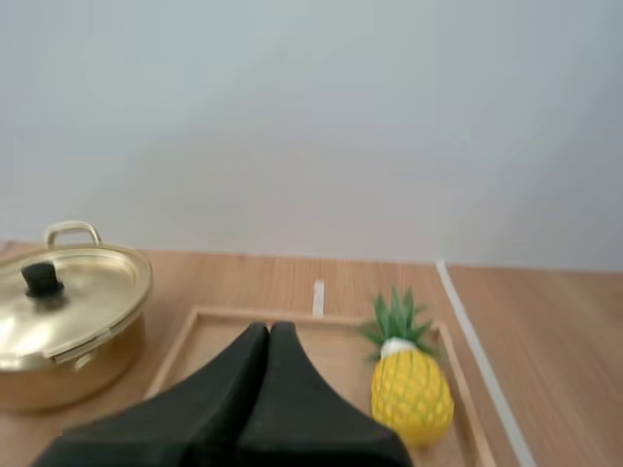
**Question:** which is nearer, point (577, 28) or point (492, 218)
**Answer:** Point (577, 28) and point (492, 218) differ in depth, and the closer of them is point (577, 28).

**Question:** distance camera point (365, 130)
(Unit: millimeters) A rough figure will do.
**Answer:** The camera sees point (365, 130) at a depth of 439 mm.

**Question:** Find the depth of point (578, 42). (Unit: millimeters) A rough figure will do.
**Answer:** Seen from the camera, point (578, 42) lies at a depth of 384 mm.

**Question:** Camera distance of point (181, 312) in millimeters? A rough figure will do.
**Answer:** The estimated depth of point (181, 312) from the camera is 418 mm.

